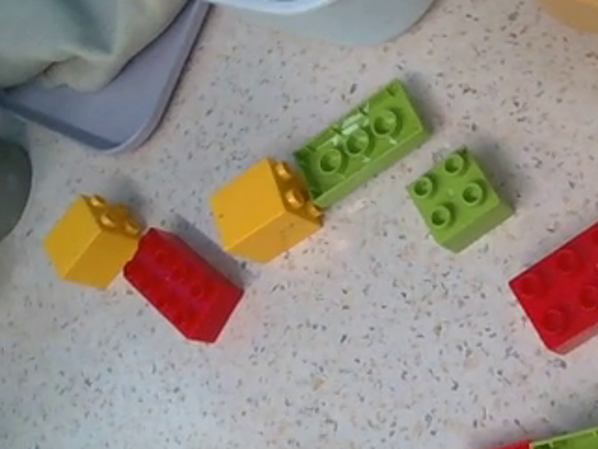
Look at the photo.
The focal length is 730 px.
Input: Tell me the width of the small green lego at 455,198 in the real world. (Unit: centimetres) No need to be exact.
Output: 3 cm.
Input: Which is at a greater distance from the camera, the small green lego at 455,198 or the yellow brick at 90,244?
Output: The yellow brick.
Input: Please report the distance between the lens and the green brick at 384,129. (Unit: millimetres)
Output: 343 mm.
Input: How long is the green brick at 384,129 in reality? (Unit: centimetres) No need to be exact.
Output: 6 cm.
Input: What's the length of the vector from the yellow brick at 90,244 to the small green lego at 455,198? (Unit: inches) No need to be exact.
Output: 8 in.
